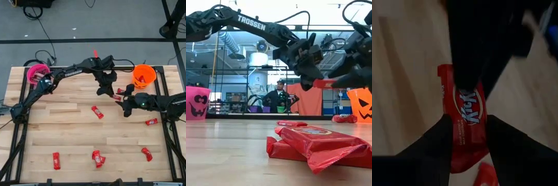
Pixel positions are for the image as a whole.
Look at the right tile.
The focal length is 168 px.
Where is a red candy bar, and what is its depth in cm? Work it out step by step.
Location: (464, 121)
Edge pixels: (451, 118), (486, 114)
Apparent size = √((486 − 451)² + (118 − 114)²) = 35 px
Physical size ≈ 2.0 cm
Depth = focal length × physical size / apparent size = 168 × 2.0 / 35 = 9.6 cm
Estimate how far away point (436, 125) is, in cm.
8.8
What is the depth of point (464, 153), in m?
0.092
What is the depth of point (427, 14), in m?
0.284
